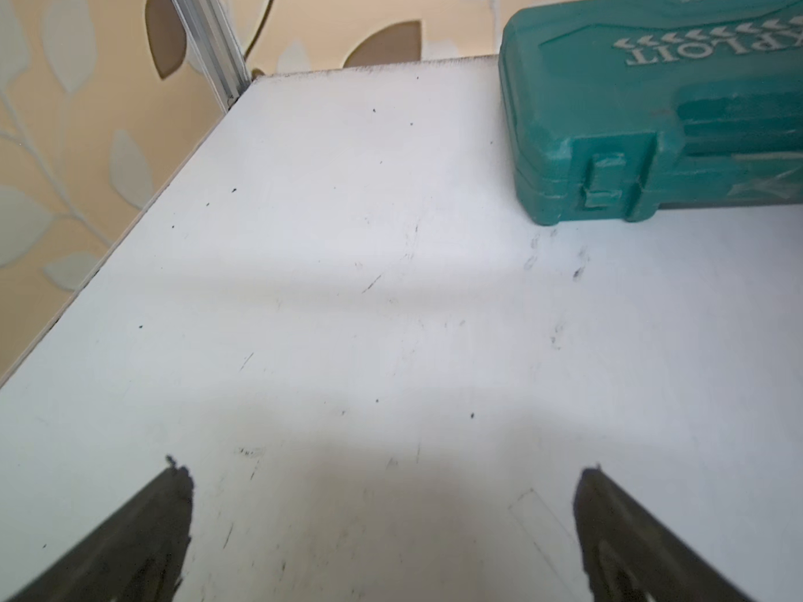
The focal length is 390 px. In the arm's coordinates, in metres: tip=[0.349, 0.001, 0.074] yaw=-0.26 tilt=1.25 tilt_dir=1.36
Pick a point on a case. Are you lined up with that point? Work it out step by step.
Case: pixel (717, 105)
Spot straight below the gripper: (406, 550)
Error right in the image ≈ 0.176 m
Error up in the image ≈ 0.169 m
Image right, in the arm's axes = (cos(yaw), sin(yaw)) = (cos(-0.26), sin(-0.26)) = (0.966, -0.257)
Image up, in the arm's axes = (-sin(yaw), cos(yaw)) = (0.257, 0.966)
Move = error right * image right + error up * image up = 0.176 * (0.966, -0.257) + 0.169 * (0.257, 0.966) = (0.213, 0.118) m
Goal = tip + move = (0.349, 0.001) + (0.213, 0.118) = (0.562, 0.119) m
Length of the move = sqrt(0.213^2 + 0.118^2) = 0.244 m
Lined up (within 0.02 m)? 0.244 >= 0.02, so no
